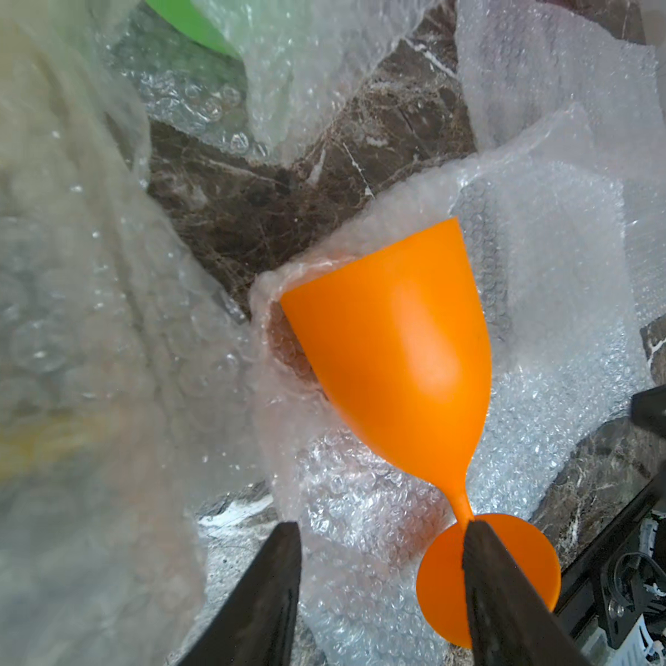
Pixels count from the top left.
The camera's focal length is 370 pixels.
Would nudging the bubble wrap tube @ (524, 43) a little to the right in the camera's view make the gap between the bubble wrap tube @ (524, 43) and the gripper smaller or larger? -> larger
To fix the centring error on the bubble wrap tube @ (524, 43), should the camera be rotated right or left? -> right
